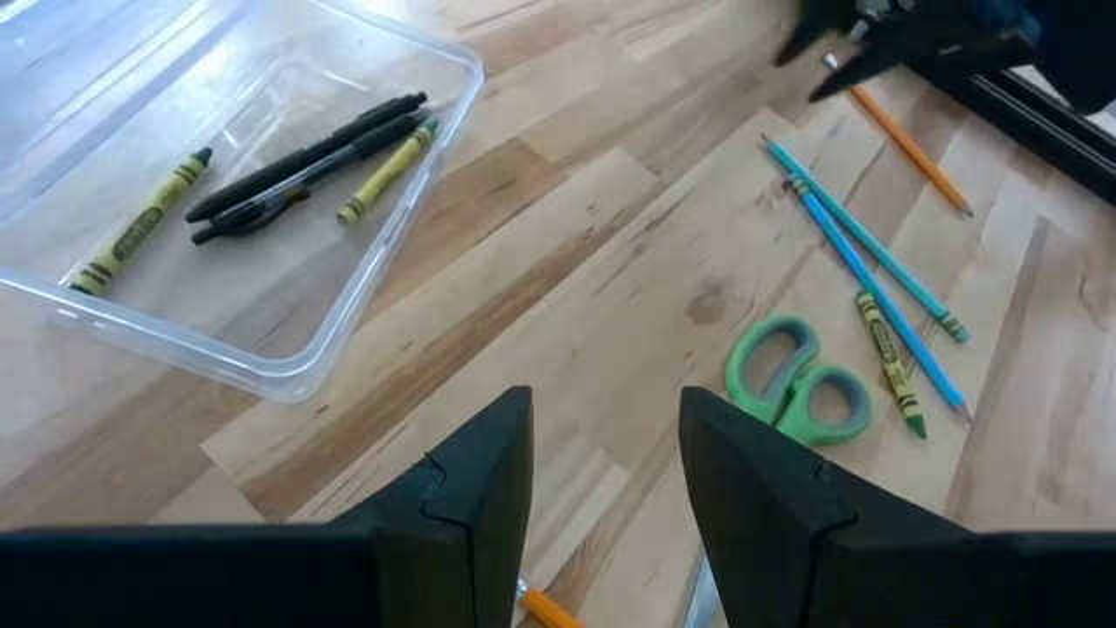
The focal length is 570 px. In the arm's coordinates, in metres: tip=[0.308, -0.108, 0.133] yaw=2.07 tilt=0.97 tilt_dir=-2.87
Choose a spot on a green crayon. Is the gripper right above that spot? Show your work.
Green crayon: pixel (886, 344)
Where the gripper would land: (478, 553)
Gap right in the image ≈ 0.226 m
Gap up in the image ≈ 0.124 m
Image right, in the arm's axes = (cos(yaw), sin(yaw)) = (cos(2.07), sin(2.07)) = (-0.479, 0.878)
Image up, in the arm's axes = (-sin(yaw), cos(yaw)) = (-0.878, -0.479)
Move = gap right * image right + gap up * image up = 0.226 * (-0.479, 0.878) + 0.124 * (-0.878, -0.479) = (-0.217, 0.139) m
New position = tip + move = (0.308, -0.108) + (-0.217, 0.139) = (0.091, 0.031) m
Distance to move = sqrt((-0.217)^2 + 0.139^2) = 0.258 m
Lined up (within 0.02 m)? 0.258 >= 0.02, so no
